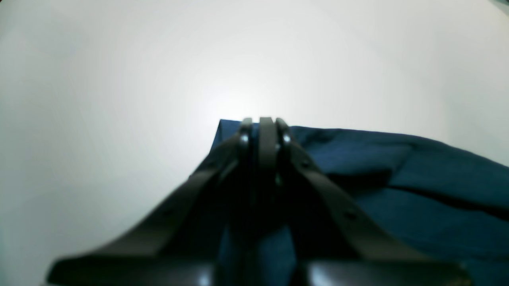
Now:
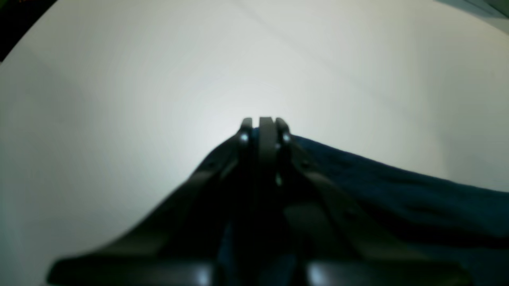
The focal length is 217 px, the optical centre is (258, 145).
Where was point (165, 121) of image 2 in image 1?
[154, 60]
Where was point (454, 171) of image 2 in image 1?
[455, 135]
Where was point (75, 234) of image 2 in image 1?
[51, 167]
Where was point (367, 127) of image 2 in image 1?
[370, 84]
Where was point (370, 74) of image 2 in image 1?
[378, 32]
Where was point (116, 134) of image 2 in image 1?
[100, 68]
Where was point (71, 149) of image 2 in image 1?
[49, 81]
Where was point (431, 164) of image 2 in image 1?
[432, 127]
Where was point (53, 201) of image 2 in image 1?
[28, 132]
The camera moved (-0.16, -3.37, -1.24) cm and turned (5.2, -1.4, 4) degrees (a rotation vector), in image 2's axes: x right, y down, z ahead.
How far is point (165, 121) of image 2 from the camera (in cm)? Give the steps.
Match in image 1: (154, 60)
Lens distortion: small
Corrected for the turn = (154, 60) rotated by (-5.2, 1.4, -4) degrees = (159, 90)
Disparity in y = 90 - 121 = -31 px
Pixels from centre = 90 - 145 = -55 px
Depth = (focal length × move down - pixels from centre × move ahead) / disparity = (217 × (-3.37) - (-55) × (-1.24)) / (-31) = (-731.29 - 68.2) / (-31) = -799.49 / (-31) = 25.8 cm
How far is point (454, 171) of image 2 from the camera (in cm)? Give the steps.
Match in image 1: (455, 135)
Lens distortion: small
Corrected for the turn = (455, 135) rotated by (-5.2, 1.4, -4) degrees = (464, 141)
Disparity in y = 141 - 171 = -30 px
Pixels from centre = 141 - 145 = -4 px
Depth = (focal length × move down - pixels from centre × move ahead) / disparity = (217 × (-3.37) - (-4) × (-1.24)) / (-30) = (-731.29 - 4.96) / (-30) = -736.25 / (-30) = 24.5 cm
